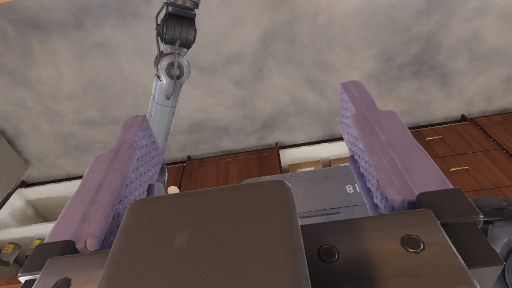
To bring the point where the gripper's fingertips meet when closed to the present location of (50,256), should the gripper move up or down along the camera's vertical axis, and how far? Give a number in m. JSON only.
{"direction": "down", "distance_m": 0.044}

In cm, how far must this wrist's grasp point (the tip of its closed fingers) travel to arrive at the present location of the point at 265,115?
182.0

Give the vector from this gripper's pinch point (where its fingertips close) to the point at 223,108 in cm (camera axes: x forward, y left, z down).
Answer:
(176.8, 19.7, -21.0)

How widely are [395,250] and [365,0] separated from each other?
1767 mm

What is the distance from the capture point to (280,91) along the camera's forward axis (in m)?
1.87

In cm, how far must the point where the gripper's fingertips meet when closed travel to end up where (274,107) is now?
179.5

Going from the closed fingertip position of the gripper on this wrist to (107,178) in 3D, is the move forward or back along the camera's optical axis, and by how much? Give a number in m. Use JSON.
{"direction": "back", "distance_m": 0.041}

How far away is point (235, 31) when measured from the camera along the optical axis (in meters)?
1.64

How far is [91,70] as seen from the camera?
1.75 metres

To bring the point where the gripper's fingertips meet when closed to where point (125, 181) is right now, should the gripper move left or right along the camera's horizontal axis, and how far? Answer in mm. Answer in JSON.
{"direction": "left", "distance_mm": 44}

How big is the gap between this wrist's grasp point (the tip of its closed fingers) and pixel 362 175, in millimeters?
63

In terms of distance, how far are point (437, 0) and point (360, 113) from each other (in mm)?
1859

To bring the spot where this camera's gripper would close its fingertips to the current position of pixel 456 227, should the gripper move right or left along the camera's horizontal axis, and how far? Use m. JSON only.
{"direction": "right", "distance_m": 0.056}

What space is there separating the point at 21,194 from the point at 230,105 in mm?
1625

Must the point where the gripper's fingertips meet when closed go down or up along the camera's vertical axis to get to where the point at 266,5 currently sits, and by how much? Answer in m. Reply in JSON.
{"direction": "up", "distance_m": 0.693}

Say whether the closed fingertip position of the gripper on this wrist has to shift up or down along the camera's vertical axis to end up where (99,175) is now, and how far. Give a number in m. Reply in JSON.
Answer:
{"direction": "down", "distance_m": 0.023}

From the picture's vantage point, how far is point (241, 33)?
5.418ft

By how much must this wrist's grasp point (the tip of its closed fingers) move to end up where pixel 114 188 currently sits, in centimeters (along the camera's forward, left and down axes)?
(-4.6, 4.6, 2.7)

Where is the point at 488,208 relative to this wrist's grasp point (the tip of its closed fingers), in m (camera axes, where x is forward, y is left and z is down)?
(0.265, -0.324, 0.100)

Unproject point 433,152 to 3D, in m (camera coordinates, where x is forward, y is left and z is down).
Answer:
(1.768, -1.015, 0.049)
